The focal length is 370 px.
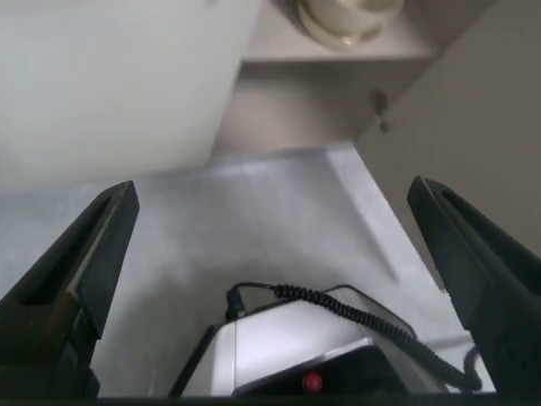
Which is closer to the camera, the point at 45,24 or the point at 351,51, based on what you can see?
the point at 45,24

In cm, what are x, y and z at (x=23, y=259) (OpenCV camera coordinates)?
(-45.6, 10.5, 64.8)

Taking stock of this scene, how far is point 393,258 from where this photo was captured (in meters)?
0.961

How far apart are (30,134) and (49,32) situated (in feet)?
0.626

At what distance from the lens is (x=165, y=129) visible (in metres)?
0.573

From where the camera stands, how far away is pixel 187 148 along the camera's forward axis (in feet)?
2.159

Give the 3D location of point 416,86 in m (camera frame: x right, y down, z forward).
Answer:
(0.283, -0.227, 0.737)

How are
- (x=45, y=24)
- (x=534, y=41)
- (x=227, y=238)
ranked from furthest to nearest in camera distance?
(x=227, y=238)
(x=534, y=41)
(x=45, y=24)

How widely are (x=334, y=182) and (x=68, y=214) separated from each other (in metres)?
0.643

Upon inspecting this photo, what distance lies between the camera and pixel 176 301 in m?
0.731

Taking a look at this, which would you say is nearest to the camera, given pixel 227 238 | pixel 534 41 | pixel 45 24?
pixel 45 24

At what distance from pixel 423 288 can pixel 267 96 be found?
615 mm

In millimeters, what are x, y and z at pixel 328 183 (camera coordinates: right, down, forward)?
(151, -52, 989)

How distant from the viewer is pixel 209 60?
0.453 meters

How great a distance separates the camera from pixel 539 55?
0.552 m

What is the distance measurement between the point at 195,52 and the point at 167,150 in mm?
248

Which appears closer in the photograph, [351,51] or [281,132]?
[351,51]

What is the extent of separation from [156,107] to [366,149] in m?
0.542

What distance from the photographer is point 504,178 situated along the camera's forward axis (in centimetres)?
64.4

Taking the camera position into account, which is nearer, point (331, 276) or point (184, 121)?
point (184, 121)

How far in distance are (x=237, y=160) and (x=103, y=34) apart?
1.845 ft

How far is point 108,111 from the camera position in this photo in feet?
1.591

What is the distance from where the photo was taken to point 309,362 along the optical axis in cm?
58.4
